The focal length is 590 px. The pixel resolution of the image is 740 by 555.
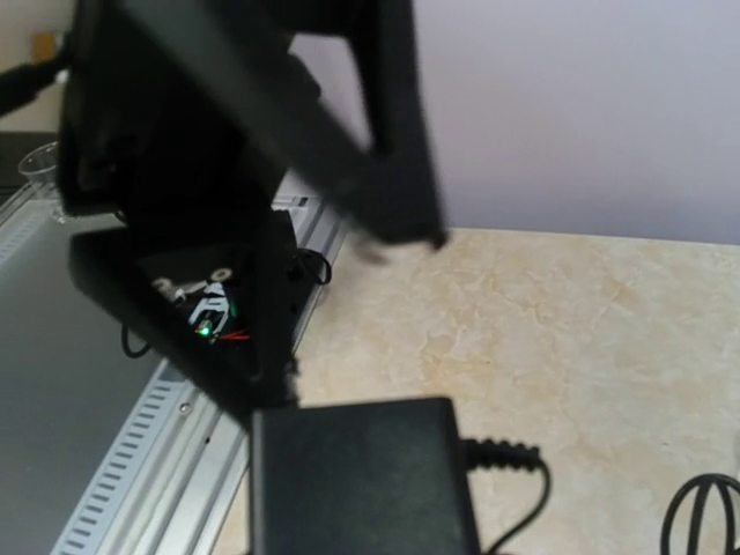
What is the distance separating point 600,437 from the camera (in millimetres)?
440

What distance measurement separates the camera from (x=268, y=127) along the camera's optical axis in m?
0.093

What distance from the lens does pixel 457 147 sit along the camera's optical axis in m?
0.654

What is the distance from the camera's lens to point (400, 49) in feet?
0.374

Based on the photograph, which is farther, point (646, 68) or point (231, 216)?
point (646, 68)

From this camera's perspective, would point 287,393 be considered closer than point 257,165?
Yes

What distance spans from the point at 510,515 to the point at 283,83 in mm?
387

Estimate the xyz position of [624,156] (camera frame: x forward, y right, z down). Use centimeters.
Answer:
(60.9, 28.6, -13.3)

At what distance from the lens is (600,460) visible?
0.425 m

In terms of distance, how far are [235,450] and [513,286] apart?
0.313 meters

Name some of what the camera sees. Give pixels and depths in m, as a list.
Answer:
- block (359,480): 0.084 m

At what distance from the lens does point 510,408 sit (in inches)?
18.63

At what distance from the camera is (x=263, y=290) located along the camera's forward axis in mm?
169

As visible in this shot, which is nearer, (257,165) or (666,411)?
(257,165)

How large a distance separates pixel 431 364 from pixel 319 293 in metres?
0.153

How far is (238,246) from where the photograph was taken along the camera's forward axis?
17.8 centimetres

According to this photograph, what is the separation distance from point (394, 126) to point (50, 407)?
54.9 cm

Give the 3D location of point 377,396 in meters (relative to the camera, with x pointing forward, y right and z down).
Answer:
(0.500, 0.011, 0.101)
